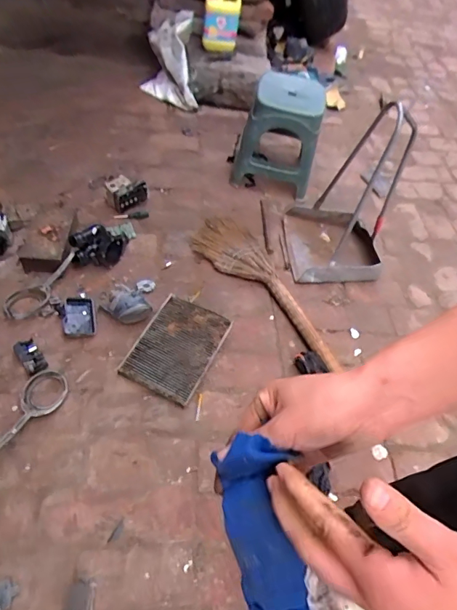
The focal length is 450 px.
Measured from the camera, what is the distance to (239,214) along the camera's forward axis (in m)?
1.508

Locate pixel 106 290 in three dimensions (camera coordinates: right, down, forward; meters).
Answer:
(-0.354, -0.042, 1.291)

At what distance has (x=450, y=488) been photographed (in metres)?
0.571

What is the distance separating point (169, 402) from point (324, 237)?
824mm

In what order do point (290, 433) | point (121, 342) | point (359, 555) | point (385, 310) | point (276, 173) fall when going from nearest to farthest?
point (359, 555) → point (290, 433) → point (121, 342) → point (385, 310) → point (276, 173)

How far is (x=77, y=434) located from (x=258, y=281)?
67.9cm

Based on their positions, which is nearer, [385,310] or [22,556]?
[22,556]

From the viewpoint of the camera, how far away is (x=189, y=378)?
1.132 m

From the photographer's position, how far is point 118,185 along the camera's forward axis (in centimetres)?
142.1

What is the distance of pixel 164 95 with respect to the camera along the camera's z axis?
185.1 centimetres

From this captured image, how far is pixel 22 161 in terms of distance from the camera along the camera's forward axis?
1471 millimetres

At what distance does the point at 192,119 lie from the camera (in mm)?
1834

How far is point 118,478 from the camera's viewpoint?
0.986m

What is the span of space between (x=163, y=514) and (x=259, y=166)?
46.32 inches

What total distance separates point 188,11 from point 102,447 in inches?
63.66

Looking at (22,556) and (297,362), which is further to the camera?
(297,362)

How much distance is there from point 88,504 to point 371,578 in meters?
0.840

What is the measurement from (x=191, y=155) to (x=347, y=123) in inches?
31.31

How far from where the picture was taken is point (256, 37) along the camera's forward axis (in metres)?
1.880

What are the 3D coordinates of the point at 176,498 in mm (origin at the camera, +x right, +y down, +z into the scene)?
(-115, 425, 981)

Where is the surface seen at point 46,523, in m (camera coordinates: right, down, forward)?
(-0.371, 0.446, 0.912)

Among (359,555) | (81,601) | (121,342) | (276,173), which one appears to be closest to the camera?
(359,555)

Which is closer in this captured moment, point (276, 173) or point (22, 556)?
point (22, 556)
